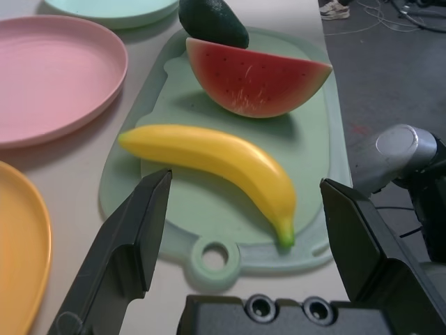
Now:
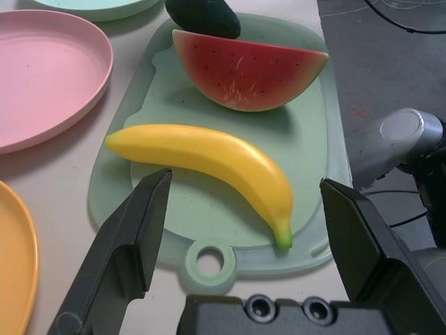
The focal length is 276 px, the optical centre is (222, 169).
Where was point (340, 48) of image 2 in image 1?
[341, 66]
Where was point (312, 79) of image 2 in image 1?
[316, 89]
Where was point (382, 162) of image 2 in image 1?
[381, 176]
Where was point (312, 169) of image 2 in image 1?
[314, 174]
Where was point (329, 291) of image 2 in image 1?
[330, 291]
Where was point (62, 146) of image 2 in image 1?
[75, 142]
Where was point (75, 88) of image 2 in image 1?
[90, 89]
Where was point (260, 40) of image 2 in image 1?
[267, 52]
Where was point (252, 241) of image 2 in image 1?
[256, 239]
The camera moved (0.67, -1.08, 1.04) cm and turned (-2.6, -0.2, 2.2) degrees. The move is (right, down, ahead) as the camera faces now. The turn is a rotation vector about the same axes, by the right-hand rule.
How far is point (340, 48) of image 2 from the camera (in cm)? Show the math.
Same point in image 1: (341, 66)
Lens distortion: small
Corrected for the turn = (341, 66) rotated by (2.6, 0.2, -2.2) degrees = (340, 47)
Shift in y = 47 - 48 = -1 px, too small to triangulate
Depth ≈ 167.3 cm
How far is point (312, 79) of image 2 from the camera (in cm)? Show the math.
Same point in image 1: (316, 89)
Lens distortion: small
Corrected for the turn = (316, 89) rotated by (2.6, 0.2, -2.2) degrees = (315, 71)
Shift in y = 71 - 79 = -8 px, too small to triangulate
Depth ≈ 24.5 cm
